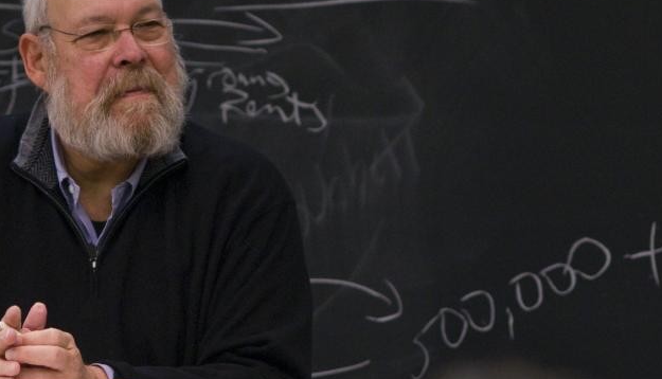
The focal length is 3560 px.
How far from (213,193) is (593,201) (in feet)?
9.06

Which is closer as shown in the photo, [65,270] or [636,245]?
[65,270]

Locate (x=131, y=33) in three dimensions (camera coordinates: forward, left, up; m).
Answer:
(6.18, 0.35, 0.27)

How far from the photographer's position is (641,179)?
8.62 meters

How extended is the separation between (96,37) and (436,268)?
102 inches

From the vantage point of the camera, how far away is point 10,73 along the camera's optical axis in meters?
8.98

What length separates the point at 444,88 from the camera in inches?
343

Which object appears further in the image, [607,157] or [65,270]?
[607,157]

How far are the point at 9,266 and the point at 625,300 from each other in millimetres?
2932

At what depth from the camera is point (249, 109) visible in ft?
28.9

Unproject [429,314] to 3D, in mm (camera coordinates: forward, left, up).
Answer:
(8669, -240, -305)

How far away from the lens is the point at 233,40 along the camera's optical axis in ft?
29.0

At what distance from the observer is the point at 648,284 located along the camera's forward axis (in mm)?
8586

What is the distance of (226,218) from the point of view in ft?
19.5

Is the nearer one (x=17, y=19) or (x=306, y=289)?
(x=306, y=289)

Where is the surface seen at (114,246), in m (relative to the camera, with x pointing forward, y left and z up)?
(5.90, 0.36, -0.09)

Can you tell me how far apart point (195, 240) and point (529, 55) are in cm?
291

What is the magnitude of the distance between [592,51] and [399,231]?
2.11ft

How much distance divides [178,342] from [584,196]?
297 centimetres

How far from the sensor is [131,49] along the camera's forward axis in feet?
20.2

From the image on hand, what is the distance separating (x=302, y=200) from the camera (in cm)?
877
